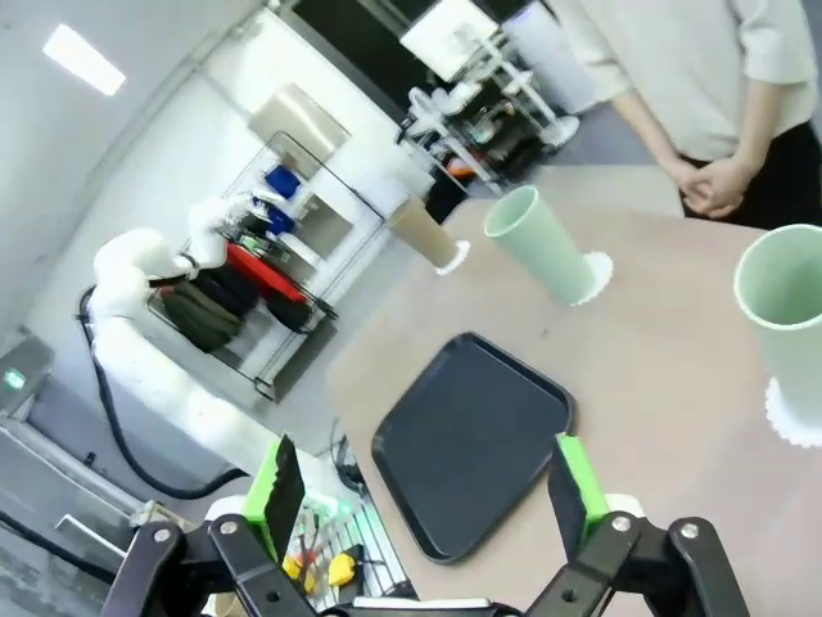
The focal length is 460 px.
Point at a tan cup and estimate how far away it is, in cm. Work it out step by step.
Pixel: (412, 224)
Endpoints: (411, 247), (436, 223)
Size in pixels = sqrt((436 - 411)^2 + (247 - 223)^2) = 35 px
Actual size: about 7.3 cm
Distance = focal length * actual size / size in pixels = 460 * 7.3 / 35 = 95.9 cm
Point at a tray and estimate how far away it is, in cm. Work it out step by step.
Pixel: (464, 446)
Endpoints: (404, 517), (528, 368)
Size in pixels = sqrt((528 - 404)^2 + (517 - 368)^2) = 194 px
Actual size: about 26.2 cm
Distance = focal length * actual size / size in pixels = 460 * 26.2 / 194 = 62.1 cm
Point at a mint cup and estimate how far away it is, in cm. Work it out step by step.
Pixel: (569, 277)
Endpoints: (499, 200), (590, 291)
Size in pixels = sqrt((590 - 499)^2 + (291 - 200)^2) = 129 px
Actual size: about 17.6 cm
Distance = focal length * actual size / size in pixels = 460 * 17.6 / 129 = 62.8 cm
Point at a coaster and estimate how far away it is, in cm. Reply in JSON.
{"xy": [597, 260], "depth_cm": 63.4}
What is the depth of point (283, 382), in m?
4.193
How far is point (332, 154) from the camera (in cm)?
403.9
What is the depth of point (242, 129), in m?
3.702
